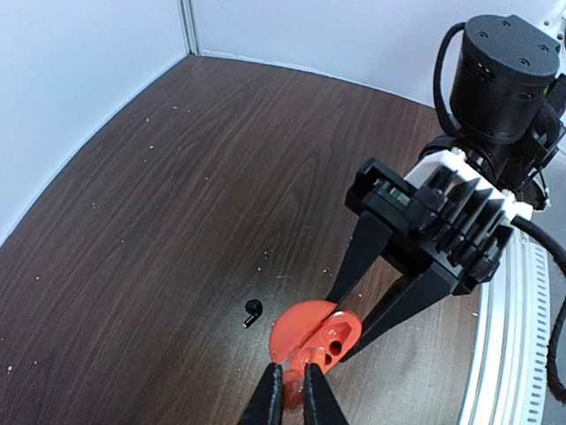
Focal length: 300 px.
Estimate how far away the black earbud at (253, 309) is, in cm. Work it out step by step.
Real span ≈ 2.7 cm
Edge pixels: (252, 324), (254, 299)
Span in pixels = √((254 − 252)² + (324 − 299)²) = 25 px
Depth = focal length × real span ÷ span in pixels = 300 × 2.7 ÷ 25 = 32.4 cm
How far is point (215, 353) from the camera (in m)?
0.28
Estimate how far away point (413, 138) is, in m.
0.48
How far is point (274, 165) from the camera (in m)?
0.43
